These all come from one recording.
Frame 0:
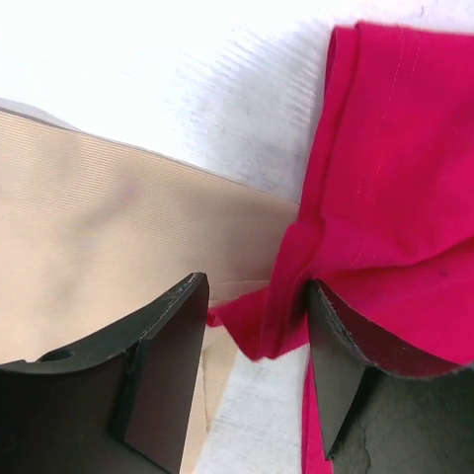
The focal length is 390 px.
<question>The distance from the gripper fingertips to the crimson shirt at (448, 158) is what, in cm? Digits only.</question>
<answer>9.4</answer>
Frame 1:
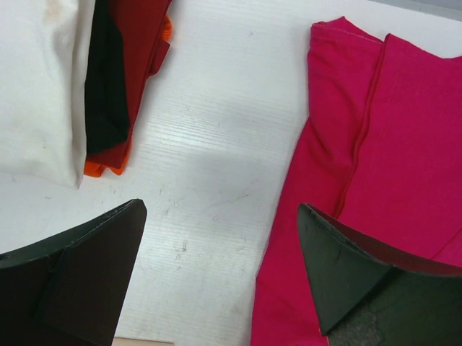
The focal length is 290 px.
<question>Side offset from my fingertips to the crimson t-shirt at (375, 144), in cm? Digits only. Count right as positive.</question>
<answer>14.0</answer>
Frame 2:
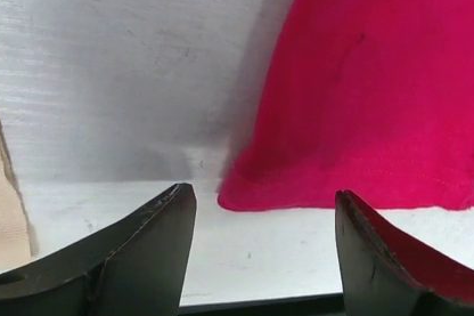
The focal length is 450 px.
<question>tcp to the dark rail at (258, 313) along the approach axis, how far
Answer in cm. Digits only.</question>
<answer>0.5</answer>
